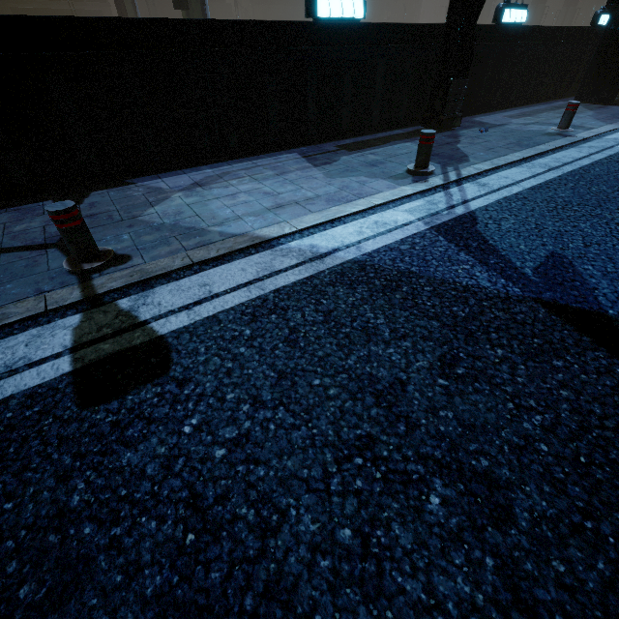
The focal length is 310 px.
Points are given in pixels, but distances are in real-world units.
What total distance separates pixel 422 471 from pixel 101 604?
4.85 ft

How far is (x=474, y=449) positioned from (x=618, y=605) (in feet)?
2.24

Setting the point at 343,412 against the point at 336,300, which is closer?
the point at 343,412

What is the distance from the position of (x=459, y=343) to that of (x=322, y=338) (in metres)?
1.00

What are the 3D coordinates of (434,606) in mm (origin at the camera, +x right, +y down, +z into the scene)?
(485, 1152, 1199)

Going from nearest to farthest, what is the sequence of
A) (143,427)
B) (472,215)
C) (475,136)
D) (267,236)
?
(143,427), (267,236), (472,215), (475,136)

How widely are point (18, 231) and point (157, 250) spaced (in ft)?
6.40

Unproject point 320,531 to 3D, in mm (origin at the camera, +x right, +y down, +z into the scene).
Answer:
(50, 997, 1391)

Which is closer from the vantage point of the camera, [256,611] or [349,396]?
[256,611]

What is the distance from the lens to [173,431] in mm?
1763

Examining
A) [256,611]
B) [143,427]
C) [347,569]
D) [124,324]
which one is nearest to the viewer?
[256,611]

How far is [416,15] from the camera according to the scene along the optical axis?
63188 mm

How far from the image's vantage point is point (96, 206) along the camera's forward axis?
14.2 feet

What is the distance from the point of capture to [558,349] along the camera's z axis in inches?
86.1

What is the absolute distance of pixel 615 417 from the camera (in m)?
1.79

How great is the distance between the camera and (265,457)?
1.64 metres

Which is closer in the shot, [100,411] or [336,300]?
[100,411]

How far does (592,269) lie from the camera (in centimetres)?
295

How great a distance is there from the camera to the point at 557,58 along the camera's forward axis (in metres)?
10.1

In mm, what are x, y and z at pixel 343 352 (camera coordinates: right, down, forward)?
(244, 306, 2197)

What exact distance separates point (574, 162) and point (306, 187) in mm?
4882

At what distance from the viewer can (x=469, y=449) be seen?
1.66m

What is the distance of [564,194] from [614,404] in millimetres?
3785
